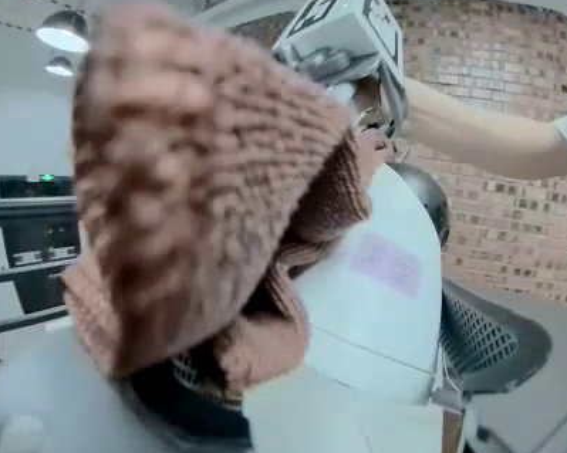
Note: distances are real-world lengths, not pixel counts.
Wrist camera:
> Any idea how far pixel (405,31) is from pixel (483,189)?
approximately 101.5 cm
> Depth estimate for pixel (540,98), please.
approximately 43.5 cm
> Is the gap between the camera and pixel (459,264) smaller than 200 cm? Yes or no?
yes
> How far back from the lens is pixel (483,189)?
approximately 74.1 cm
